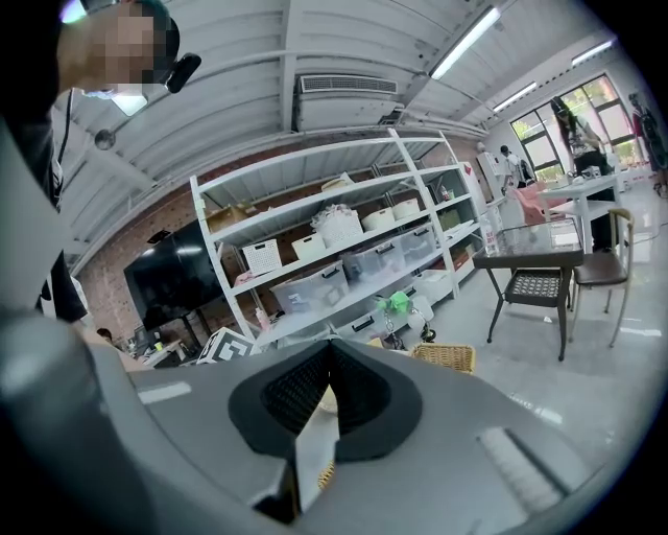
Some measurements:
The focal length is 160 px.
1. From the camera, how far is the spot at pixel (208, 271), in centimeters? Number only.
114.0
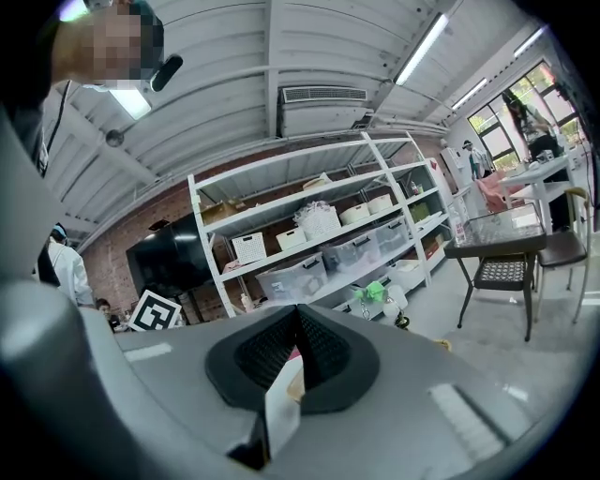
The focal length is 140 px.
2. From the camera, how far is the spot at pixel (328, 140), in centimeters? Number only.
204.7
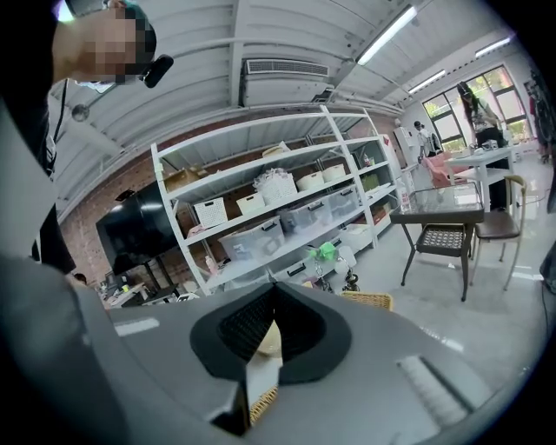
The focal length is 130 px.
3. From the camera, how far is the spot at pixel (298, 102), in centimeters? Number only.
180.2
